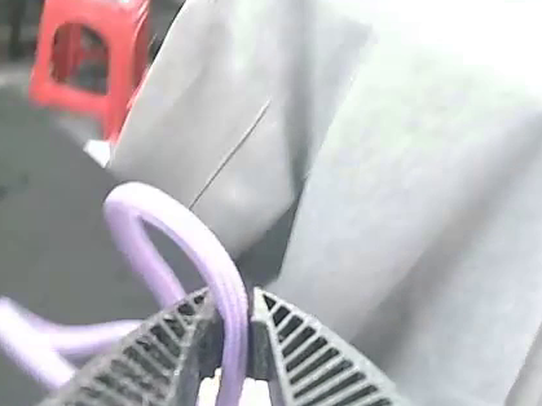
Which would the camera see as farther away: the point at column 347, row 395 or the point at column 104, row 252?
The point at column 104, row 252

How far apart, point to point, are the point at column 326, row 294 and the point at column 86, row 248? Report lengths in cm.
Approximately 28.3 cm

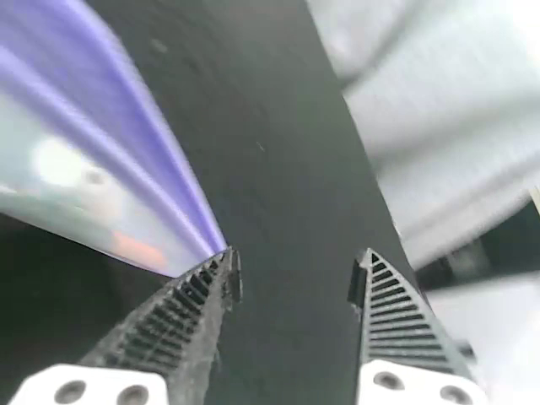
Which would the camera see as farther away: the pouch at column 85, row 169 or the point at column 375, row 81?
The point at column 375, row 81

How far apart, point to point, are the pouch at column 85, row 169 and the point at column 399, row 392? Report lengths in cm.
Approximately 27.8 cm

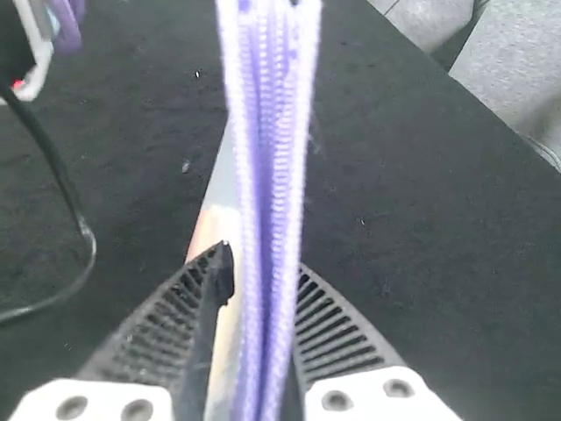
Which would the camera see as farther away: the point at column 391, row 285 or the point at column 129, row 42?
The point at column 129, row 42

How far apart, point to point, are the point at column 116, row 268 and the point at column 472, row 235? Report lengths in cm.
Approximately 26.4 cm

